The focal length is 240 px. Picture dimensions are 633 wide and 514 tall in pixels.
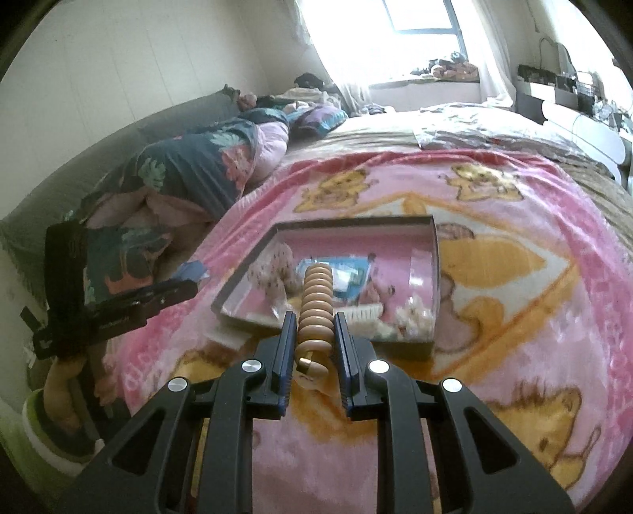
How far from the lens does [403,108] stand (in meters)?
2.211

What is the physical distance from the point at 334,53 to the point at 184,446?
9.883ft

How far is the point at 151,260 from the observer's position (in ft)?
1.790

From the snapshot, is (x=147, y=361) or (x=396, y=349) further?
(x=147, y=361)

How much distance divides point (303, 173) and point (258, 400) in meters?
0.739

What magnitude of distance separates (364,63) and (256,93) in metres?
1.289

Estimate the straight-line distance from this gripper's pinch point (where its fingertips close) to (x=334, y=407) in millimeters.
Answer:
141

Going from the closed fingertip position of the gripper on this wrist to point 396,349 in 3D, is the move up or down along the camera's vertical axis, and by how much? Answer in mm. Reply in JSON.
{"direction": "down", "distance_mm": 54}

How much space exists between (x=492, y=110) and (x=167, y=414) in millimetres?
1841

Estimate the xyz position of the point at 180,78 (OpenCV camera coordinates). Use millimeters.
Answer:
(-1149, -1561, 1411)

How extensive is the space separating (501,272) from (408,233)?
16.9 centimetres

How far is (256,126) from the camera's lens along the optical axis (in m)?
0.759

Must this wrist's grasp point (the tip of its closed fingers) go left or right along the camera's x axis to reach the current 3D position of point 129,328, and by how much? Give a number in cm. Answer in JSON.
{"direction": "left", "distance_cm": 14.1}

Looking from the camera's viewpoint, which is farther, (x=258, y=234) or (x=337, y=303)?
(x=258, y=234)

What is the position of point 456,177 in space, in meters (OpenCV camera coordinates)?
(0.346, -0.200, 0.493)

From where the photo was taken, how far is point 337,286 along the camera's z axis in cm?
32.8

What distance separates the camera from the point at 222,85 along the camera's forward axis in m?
1.823

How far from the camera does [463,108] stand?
1.139m

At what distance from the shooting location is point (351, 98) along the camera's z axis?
220.4 cm

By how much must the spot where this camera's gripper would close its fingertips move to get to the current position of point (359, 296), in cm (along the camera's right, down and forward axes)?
(5.5, 0.8, 16.5)

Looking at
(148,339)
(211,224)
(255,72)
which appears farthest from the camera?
(255,72)

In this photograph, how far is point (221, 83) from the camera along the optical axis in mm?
1810

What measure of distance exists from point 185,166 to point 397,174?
1.838 feet

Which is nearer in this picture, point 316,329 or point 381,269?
point 316,329

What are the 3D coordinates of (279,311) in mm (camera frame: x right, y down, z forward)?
(-46, 68, 314)

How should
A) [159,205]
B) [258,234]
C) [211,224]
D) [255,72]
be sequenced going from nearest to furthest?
[258,234] → [159,205] → [211,224] → [255,72]

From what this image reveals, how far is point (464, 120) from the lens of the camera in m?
0.902
